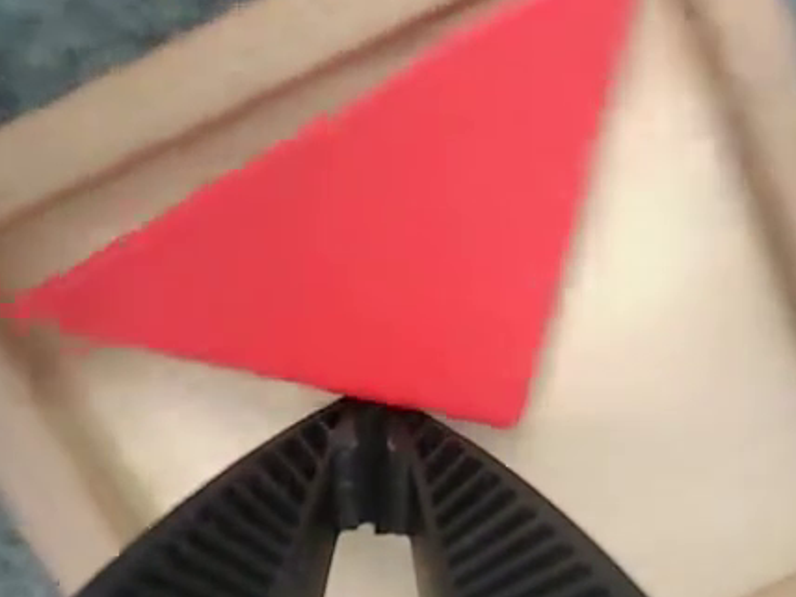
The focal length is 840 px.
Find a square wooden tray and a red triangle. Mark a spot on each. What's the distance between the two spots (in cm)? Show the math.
Square wooden tray: at (791, 179), depth ~ 12.2 cm
Red triangle: at (363, 259), depth ~ 11.5 cm
Gap in the image plane ~ 6.2 cm
Depth gap = 12.2 - 11.5 = 0.7 cm
Straight-line distance = sqrt(gap in the image plane**2 + depth gap**2) = sqrt(6.2**2 + 0.7**2) = 6.2 cm
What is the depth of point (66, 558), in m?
0.12
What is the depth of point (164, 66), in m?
0.11
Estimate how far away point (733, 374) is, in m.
0.13
